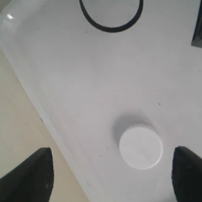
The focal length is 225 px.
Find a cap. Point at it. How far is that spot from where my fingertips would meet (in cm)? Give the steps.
Where the fingertips would meet: at (114, 164), depth ~ 12.0 cm
Cap: at (141, 146), depth ~ 21.6 cm
Ahead = object depth - fingertip depth = 21.6 - 12.0 = 9.6 cm
Right of the fingertips ~ 2.8 cm
Down from the fingertips ~ 1.0 cm
Straight-line distance = sqrt(ahead**2 + right**2 + down**2) = sqrt(9.6**2 + 2.8**2 + 1.0**2) = 10.0 cm
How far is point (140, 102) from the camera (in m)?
0.22
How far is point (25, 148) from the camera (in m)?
0.26
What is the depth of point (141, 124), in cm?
22.2
